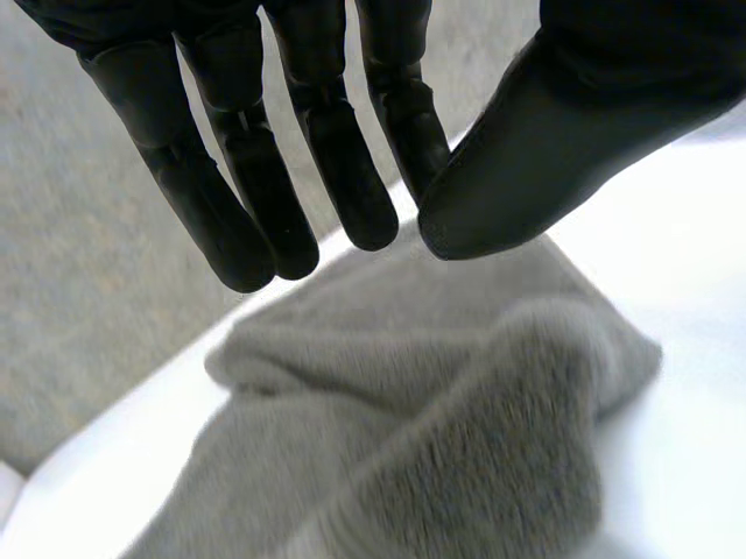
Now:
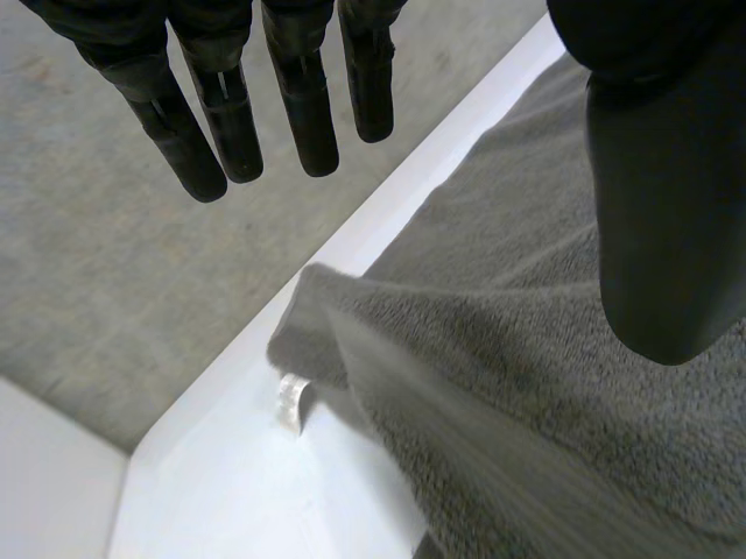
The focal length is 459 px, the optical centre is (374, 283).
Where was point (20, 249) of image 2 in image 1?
out of view
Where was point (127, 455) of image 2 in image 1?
[24, 478]
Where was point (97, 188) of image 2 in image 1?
[38, 210]
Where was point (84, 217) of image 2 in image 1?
[20, 236]
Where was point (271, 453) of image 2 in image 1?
[151, 507]
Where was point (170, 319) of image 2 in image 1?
[94, 344]
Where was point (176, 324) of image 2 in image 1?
[99, 350]
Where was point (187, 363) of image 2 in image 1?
[104, 389]
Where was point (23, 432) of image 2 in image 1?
out of view
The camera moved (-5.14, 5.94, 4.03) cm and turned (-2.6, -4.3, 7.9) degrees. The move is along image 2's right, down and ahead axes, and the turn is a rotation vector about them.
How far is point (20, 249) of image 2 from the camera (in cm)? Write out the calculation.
Match in image 1: out of view, so can't triangulate
Depth ≈ 57.6 cm
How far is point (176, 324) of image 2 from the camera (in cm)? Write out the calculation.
Match in image 1: (99, 350)
Lens distortion: small
With the camera's turn undone = (99, 350) rotated by (2.6, 4.3, -7.9) degrees = (155, 360)
Disparity in y = 360 − 324 = 36 px
Pixels from centre = 360 − 283 = 77 px
Depth = (focal length × move down − pixels from centre × move ahead) / disparity = (459 × 5.94 − 77 × 4.03) / 36 = (2726.46 − 310.31) / 36 = 2416.15 / 36 = 67.1 cm
